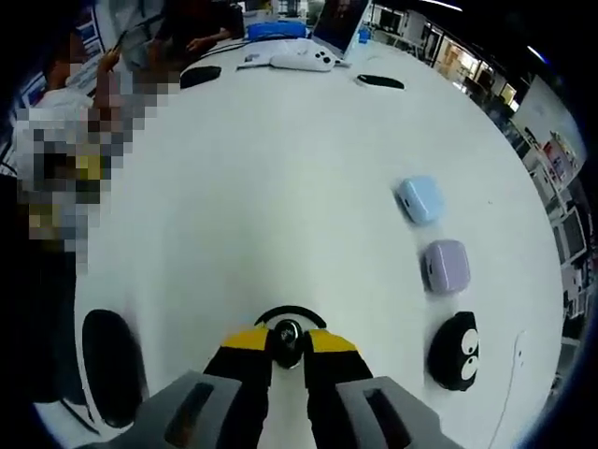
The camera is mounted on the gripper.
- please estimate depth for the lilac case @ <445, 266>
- Depth: 12.6 cm.
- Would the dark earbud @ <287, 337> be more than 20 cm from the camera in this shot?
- nope
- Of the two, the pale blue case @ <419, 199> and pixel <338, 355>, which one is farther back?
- Looks like the pale blue case @ <419, 199>.
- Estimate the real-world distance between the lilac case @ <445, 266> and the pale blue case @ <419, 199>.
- Somewhere around 6.4 cm.
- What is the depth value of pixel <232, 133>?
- About 20.8 cm.
